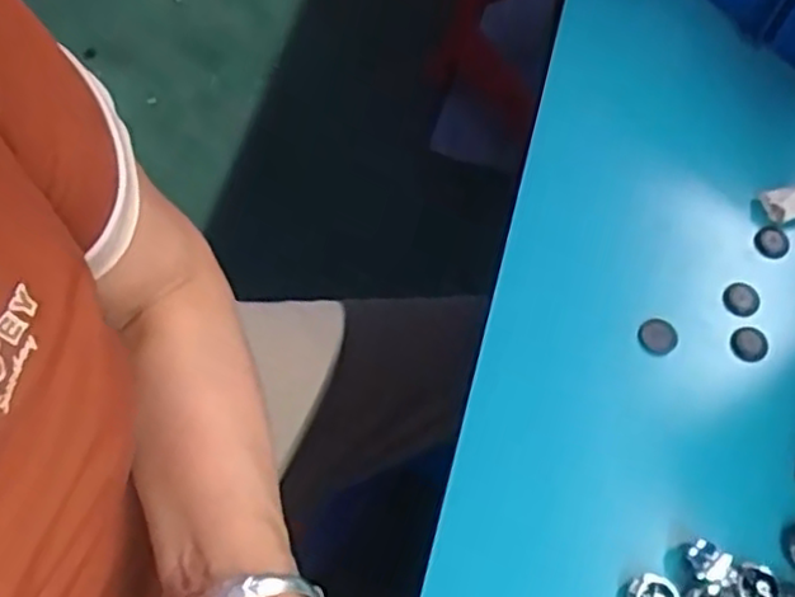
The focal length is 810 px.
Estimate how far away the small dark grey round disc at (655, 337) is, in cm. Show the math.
Edges: (637, 337), (677, 337)
Physical span ≈ 2.4 cm
Apparent span = 677 − 637 = 40 px
Distance from the camera = focal length × physical span / apparent span = 810 × 2.4 / 40 = 48.6 cm
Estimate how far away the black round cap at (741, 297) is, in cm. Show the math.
Edges: (722, 299), (759, 299)
Physical span ≈ 2.2 cm
Apparent span = 759 − 722 = 37 px
Distance from the camera = focal length × physical span / apparent span = 810 × 2.2 / 37 = 48.2 cm
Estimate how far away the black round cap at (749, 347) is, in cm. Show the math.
Edges: (730, 344), (768, 344)
Physical span ≈ 2.2 cm
Apparent span = 768 − 730 = 38 px
Distance from the camera = focal length × physical span / apparent span = 810 × 2.2 / 38 = 46.9 cm
